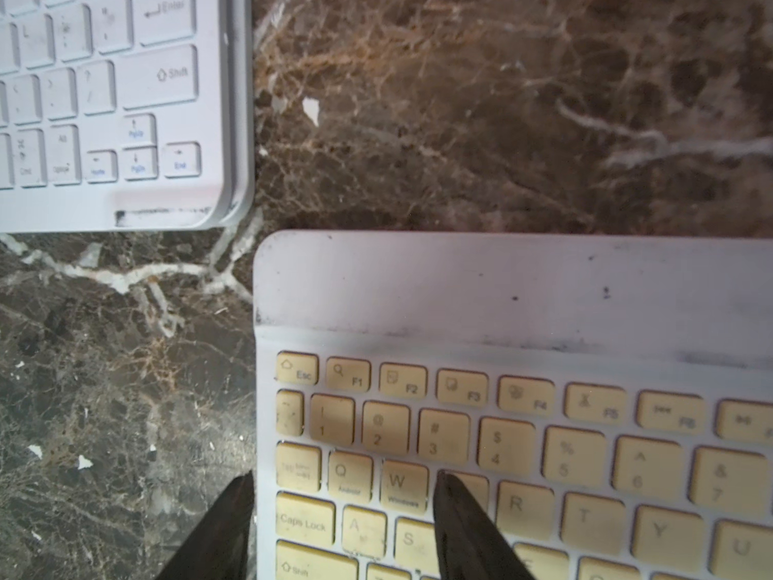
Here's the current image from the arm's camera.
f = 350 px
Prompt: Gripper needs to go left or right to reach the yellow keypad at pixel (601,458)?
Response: right

